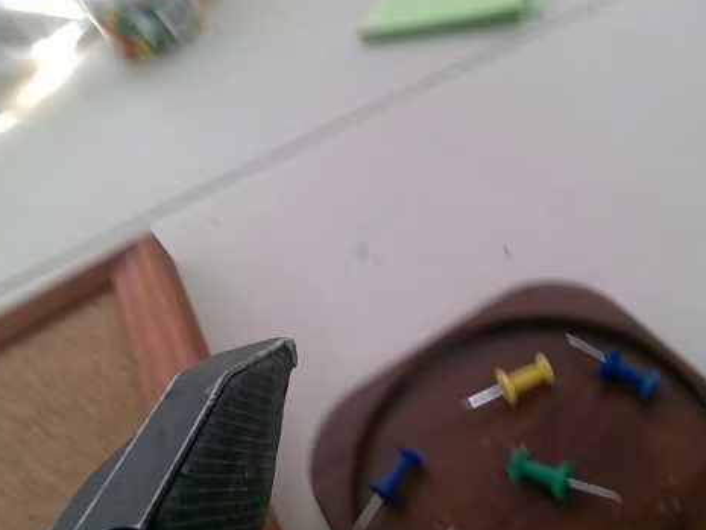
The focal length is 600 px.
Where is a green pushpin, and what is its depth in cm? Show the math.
Location: (557, 479)
Edge pixels: (511, 460), (605, 498)
Size in pixels = sqrt((605 - 511)**2 + (498 - 460)**2) = 101 px
Actual size ~ 2.3 cm
Depth = focal length * actual size / size in pixels = 600 * 2.3 / 101 = 13.7 cm
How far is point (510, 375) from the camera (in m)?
0.158
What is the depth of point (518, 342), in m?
0.165
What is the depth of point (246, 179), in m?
0.261
